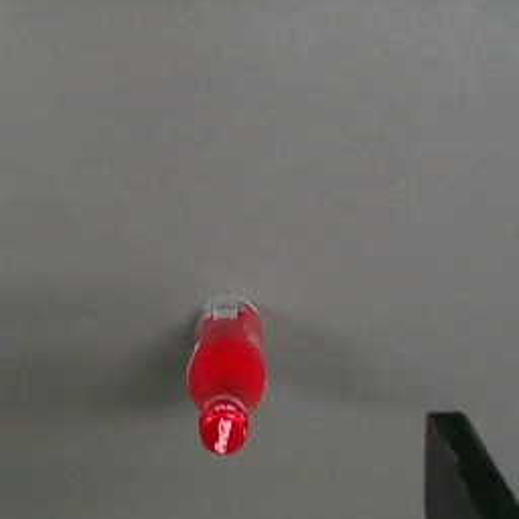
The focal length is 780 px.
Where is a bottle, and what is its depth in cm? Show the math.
Pixel: (224, 372)
Opposite edges: (187, 376), (264, 376)
Span in the image = 264 - 187 = 77 px
True span ~ 5.0 cm
Depth = focal length * true span / span in the image = 780 * 5.0 / 77 = 50.6 cm
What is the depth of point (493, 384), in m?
0.62
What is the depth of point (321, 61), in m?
0.60
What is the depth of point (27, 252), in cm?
61.1
